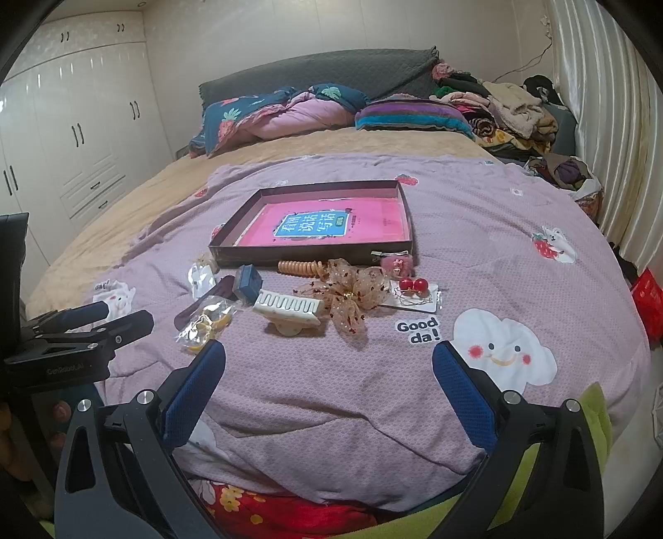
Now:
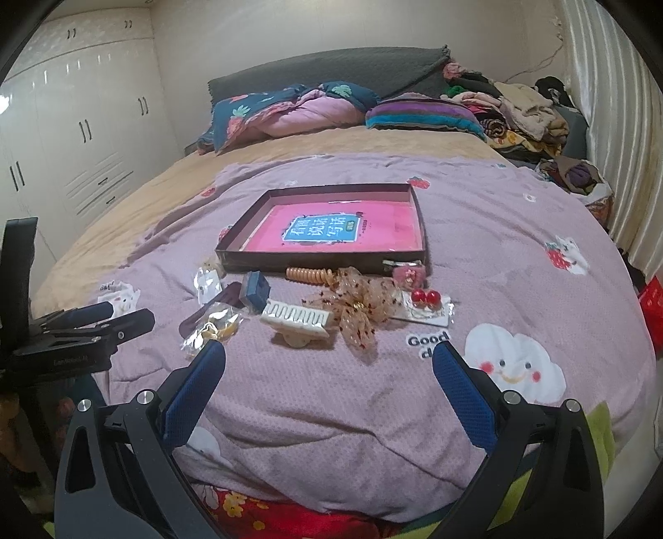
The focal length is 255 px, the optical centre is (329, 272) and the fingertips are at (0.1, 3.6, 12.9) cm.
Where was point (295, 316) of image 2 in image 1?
[287, 305]
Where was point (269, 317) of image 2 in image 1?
[261, 306]
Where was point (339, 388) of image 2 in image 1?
[331, 373]
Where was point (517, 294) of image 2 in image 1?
[504, 281]
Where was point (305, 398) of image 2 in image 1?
[298, 384]
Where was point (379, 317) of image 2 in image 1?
[368, 304]
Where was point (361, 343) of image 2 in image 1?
[351, 328]
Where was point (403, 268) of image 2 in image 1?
[391, 258]
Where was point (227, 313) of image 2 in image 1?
[221, 305]
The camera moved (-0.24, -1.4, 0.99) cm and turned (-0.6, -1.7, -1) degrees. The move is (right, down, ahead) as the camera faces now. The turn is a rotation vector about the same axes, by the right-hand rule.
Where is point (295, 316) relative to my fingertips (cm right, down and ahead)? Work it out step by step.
Match in image 1: (287, 305)
Lens distortion: small
Without the rotation = (287, 305) rotated by (0.6, 1.7, 1) degrees = (294, 301)
Disparity in y = 301 - 316 = -15 px
Pixels from centre = 301 - 272 = 29 px
Depth = (focal length · move down - pixels from centre · move ahead) / disparity = (255 · (-1.4) - 29 · 0.99) / (-15) = (-357 - 28.71) / (-15) = -385.71 / (-15) = 25.7 cm
Right of the camera = (x - centre x) · depth / focal length = (295 - 329) · 25.7 / 255 = -3.4 cm
Down from the camera = (y - centre y) · depth / focal length = (316 - 272) · 25.7 / 255 = 4.4 cm
From the fingertips = (right, down, depth) - fingertips = (-3.4, 4.4, 25.7) - (0.1, 3.6, 12.9) = (-3.5, 0.8, 12.8) cm
Is that point where the fingertips would close? no
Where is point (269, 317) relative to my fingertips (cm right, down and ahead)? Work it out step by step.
Match in image 1: (261, 306)
Lens distortion: small
Without the rotation = (261, 306) rotated by (0.6, 1.7, 1) degrees = (269, 302)
Disparity in y = 302 - 317 = -15 px
Pixels from centre = 302 - 272 = 30 px
Depth = (focal length · move down - pixels from centre · move ahead) / disparity = (255 · (-1.4) - 30 · 0.99) / (-15) = (-357 - 29.7) / (-15) = -386.7 / (-15) = 25.8 cm
Right of the camera ≈ -6.3 cm
Down from the camera ≈ 4.7 cm
From the fingertips = (right, down, depth) - fingertips = (-6.3, 4.7, 25.8) - (0.1, 3.6, 12.9) = (-6.4, 1.1, 12.9) cm
Is that point where the fingertips would close? no
